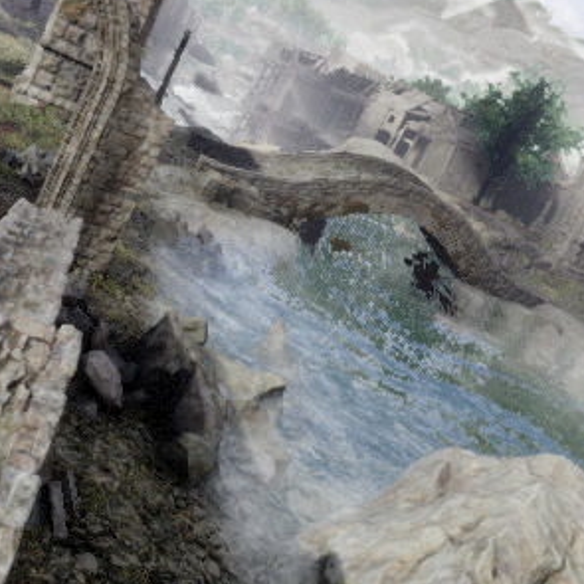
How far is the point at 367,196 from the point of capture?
28406 millimetres

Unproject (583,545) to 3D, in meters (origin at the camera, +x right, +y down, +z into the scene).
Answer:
(4.74, 3.95, 10.81)

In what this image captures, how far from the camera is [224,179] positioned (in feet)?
81.6

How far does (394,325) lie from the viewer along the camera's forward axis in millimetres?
26659

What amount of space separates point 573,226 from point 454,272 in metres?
11.5

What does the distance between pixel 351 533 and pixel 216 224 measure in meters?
14.2

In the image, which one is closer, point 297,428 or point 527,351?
point 297,428

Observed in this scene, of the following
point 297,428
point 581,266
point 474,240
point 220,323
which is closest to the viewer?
point 297,428

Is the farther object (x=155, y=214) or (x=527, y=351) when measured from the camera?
(x=527, y=351)

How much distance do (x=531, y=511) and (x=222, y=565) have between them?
477 centimetres

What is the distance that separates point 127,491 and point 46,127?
1386 cm

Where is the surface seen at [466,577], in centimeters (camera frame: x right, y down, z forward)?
(229, 351, 882)

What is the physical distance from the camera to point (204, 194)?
79.6ft

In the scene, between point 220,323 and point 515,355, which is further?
point 515,355

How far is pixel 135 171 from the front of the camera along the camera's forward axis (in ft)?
43.9

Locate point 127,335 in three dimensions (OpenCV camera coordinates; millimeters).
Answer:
(-3135, 692, 13313)

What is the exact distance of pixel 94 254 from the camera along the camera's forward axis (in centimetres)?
1410

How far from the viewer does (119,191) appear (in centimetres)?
1353

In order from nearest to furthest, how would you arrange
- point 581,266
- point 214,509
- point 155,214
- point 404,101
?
1. point 214,509
2. point 155,214
3. point 581,266
4. point 404,101

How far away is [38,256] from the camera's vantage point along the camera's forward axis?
804cm

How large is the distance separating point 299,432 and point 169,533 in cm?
639

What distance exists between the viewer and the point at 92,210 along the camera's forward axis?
13.6 meters

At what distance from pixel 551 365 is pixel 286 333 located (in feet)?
52.8
